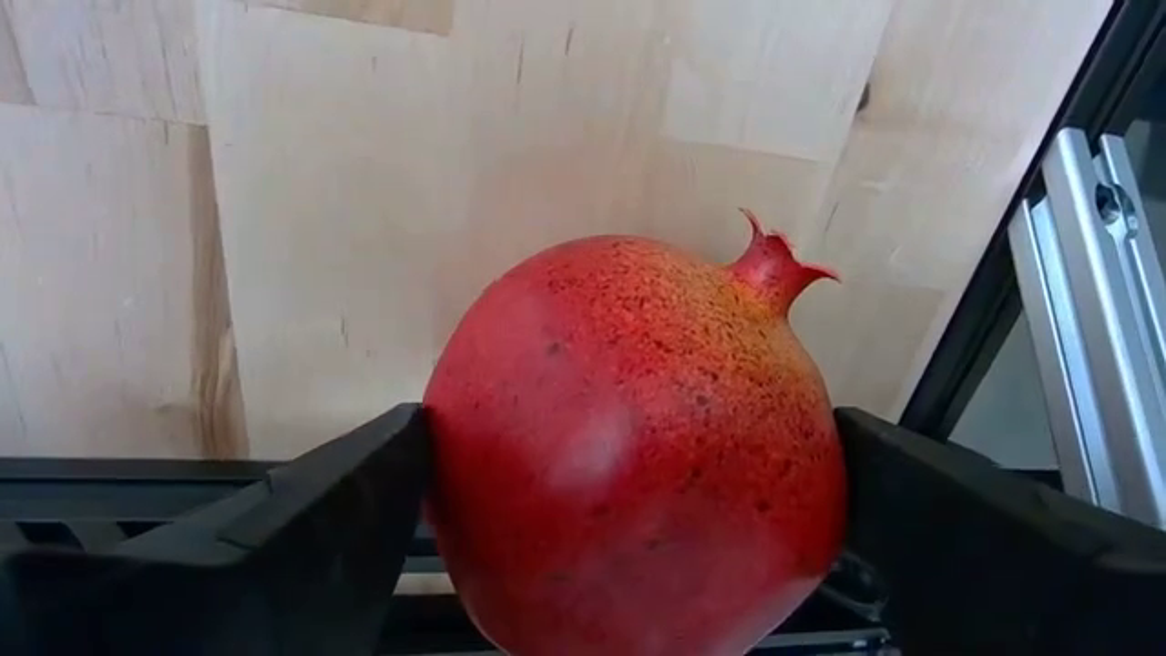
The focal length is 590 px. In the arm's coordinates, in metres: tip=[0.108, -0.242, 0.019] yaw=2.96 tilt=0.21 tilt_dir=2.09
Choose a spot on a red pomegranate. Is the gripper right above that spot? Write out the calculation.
Red pomegranate: at (638, 454)
Where the gripper would land: (641, 435)
Error right in the image ≈ -0.006 m
Error up in the image ≈ 0.018 m (measured in the arm's xy plane; from this camera angle, the point appears below the landing spot)
Image right, in the arm's axes = (cos(yaw), sin(yaw)) = (cos(2.96), sin(2.96)) = (-0.984, 0.181)
Image up, in the arm's axes = (-sin(yaw), cos(yaw)) = (-0.181, -0.984)
Move = error right × image right + error up × image up = -0.006 × (-0.984, 0.181) + 0.018 × (-0.181, -0.984) = (0.003, -0.019) m
Goal = tip + move = (0.108, -0.242) + (0.003, -0.019) = (0.111, -0.261) m
Distance to move = √(0.003² + (-0.019)²) = 0.019 m
Lined up (within 0.02 m)? 0.019 < 0.02, so yes
